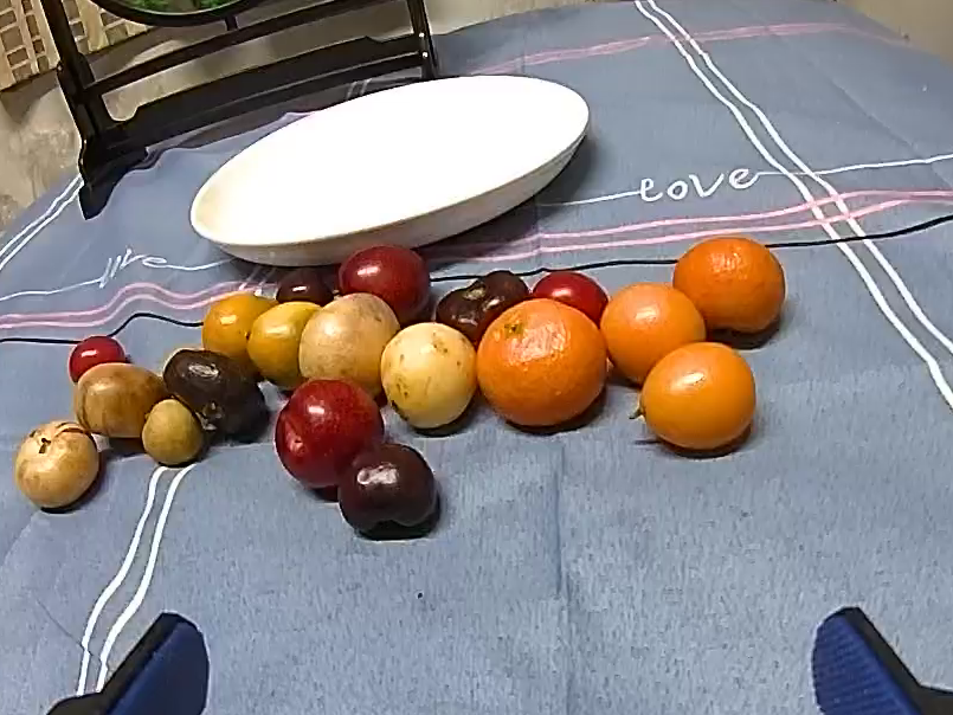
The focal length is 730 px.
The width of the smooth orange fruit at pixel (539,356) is 45 mm.
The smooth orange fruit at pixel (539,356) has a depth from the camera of 246 mm.
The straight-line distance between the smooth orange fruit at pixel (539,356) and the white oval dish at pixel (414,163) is 277 mm.
